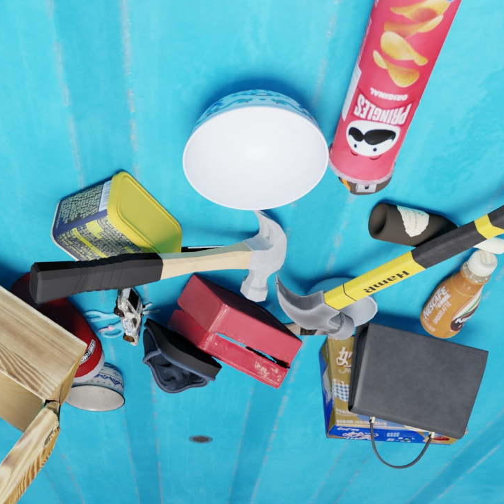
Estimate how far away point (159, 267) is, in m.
0.739
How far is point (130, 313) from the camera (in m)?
0.957
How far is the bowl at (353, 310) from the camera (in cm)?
93.5
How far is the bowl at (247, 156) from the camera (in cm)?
66.1
